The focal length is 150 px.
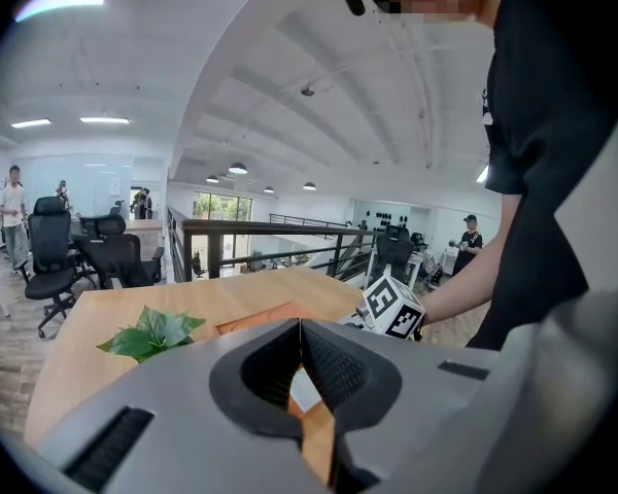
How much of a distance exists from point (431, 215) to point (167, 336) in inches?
238.20

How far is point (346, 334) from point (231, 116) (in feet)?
16.314

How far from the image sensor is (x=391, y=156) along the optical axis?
422.4cm

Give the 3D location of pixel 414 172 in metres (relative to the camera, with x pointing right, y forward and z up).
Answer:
(3.583, 4.419, 2.493)

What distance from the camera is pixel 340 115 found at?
300.3cm

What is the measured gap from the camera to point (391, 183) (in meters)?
4.868

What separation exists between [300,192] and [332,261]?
206.42 inches

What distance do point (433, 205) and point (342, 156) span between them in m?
3.495

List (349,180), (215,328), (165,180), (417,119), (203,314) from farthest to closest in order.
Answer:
1. (349,180)
2. (165,180)
3. (417,119)
4. (203,314)
5. (215,328)

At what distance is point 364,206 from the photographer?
18.579ft

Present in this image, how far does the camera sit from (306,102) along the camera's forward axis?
2684 mm

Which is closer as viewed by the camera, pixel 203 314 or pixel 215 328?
pixel 215 328

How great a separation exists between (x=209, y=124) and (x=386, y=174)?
5880 millimetres

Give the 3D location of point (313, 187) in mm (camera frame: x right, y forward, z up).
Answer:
(197, 5957, 2360)

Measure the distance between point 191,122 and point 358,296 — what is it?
2.713 meters

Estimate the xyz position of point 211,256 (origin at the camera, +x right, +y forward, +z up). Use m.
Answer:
(-0.553, 0.794, -0.058)

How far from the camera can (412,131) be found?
9.277 ft

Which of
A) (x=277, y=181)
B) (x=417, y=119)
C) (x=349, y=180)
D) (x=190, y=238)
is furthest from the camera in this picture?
(x=277, y=181)

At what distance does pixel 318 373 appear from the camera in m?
0.082

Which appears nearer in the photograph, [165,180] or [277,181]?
[165,180]

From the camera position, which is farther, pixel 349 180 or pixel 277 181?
pixel 277 181

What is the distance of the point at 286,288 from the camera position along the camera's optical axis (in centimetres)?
73.2

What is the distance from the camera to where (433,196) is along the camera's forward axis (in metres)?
4.183
